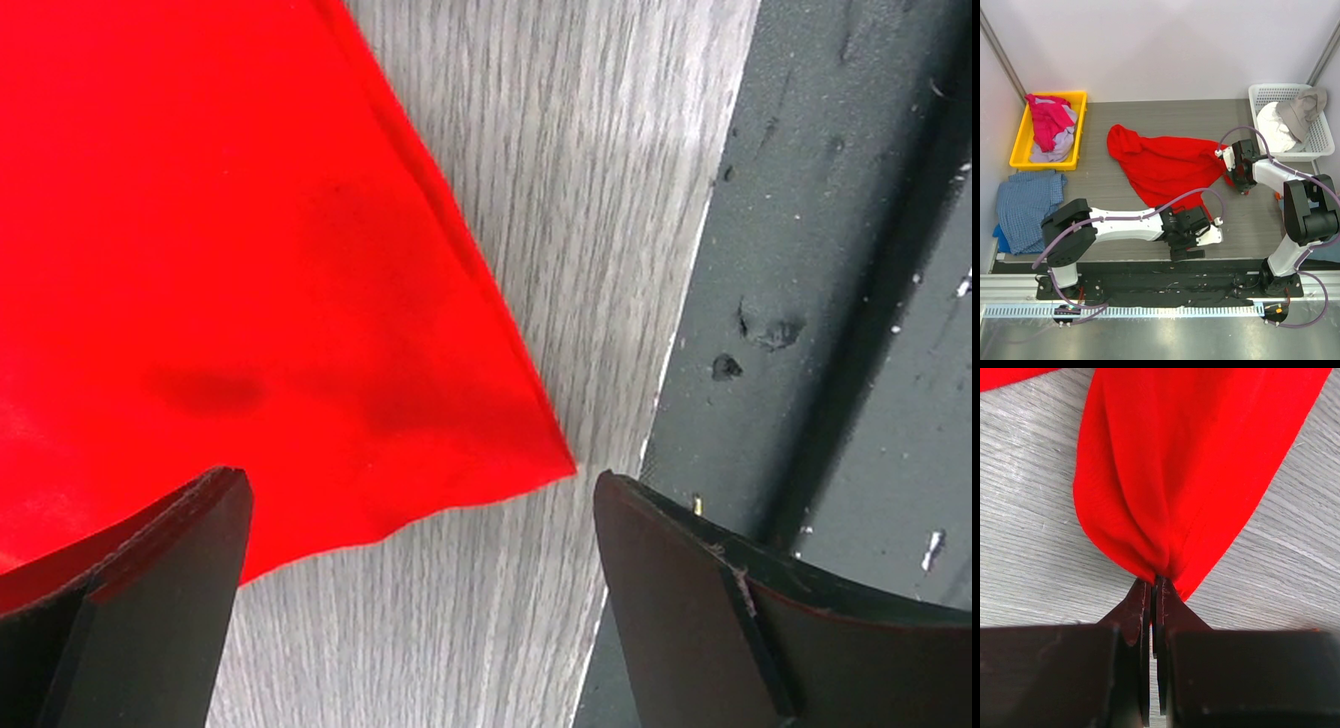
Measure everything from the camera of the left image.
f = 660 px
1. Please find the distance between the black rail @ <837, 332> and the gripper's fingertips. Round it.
About 0.10 meters
